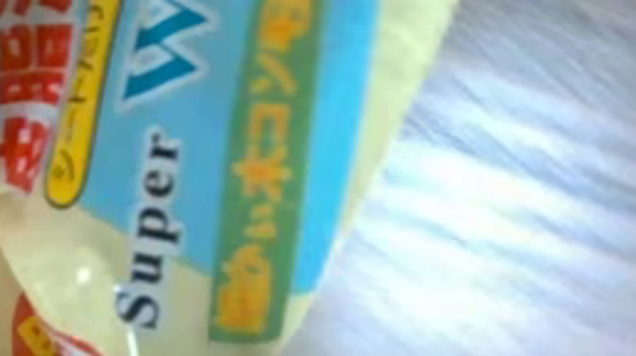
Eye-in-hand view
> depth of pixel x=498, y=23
Looks like 13.3 centimetres.
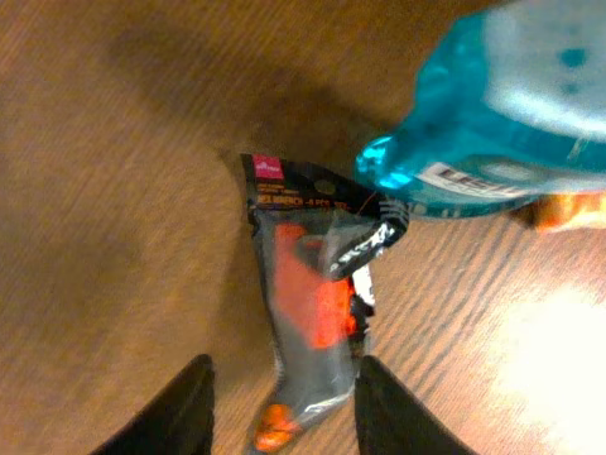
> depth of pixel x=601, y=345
Looks like 20.1 centimetres.
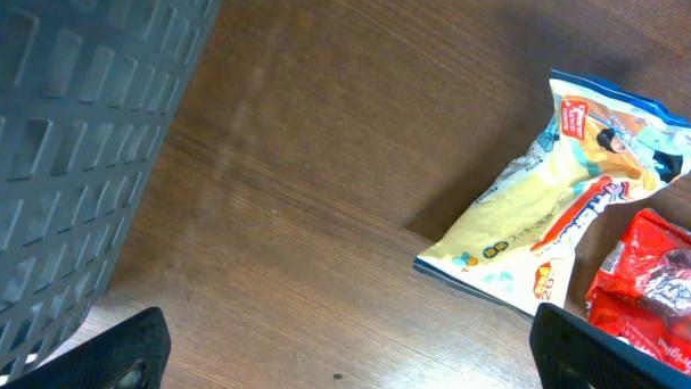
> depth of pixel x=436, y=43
Looks like 30.3 centimetres.
